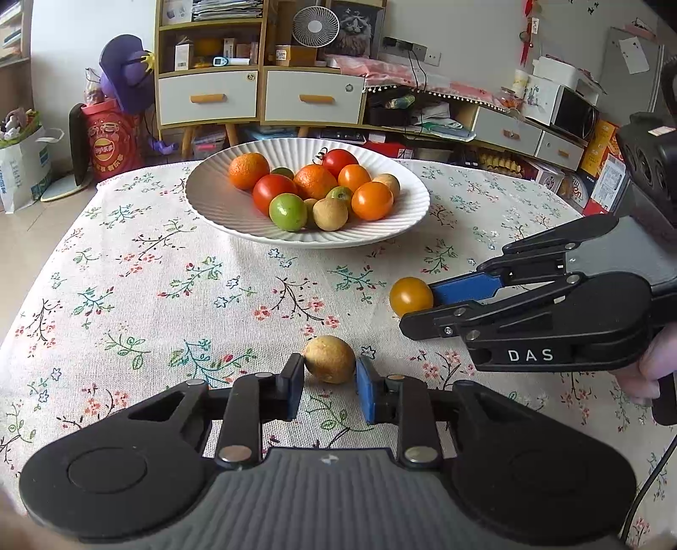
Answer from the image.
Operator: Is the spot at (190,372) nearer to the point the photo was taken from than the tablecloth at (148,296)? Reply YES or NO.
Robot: YES
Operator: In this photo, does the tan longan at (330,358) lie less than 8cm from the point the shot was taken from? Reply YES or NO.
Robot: NO
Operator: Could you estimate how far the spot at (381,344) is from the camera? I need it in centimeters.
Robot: Maybe 18.8cm.
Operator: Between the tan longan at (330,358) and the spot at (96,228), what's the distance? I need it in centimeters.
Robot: Roughly 26.8cm.
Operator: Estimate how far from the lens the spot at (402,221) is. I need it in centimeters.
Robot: Looks like 22.3cm.
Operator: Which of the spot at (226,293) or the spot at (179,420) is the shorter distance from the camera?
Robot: Should be the spot at (179,420).
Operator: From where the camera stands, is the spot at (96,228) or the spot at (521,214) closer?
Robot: The spot at (96,228) is nearer.
